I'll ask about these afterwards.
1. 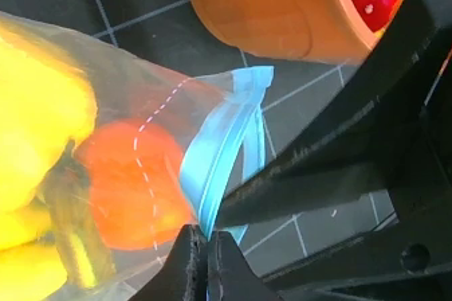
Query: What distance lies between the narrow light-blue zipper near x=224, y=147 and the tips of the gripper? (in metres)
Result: around 0.025 m
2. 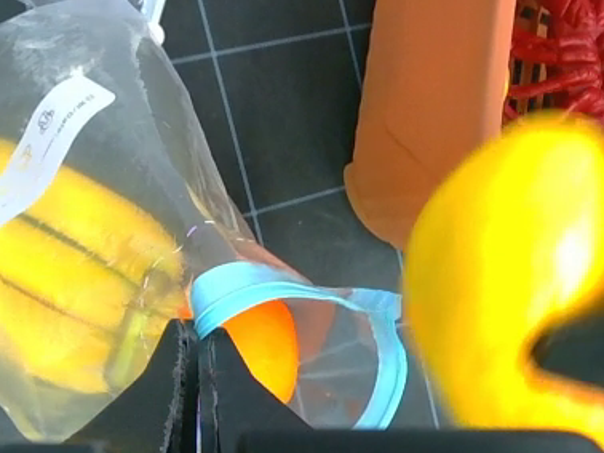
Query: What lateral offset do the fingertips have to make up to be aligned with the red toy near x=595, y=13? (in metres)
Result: 0.266 m right
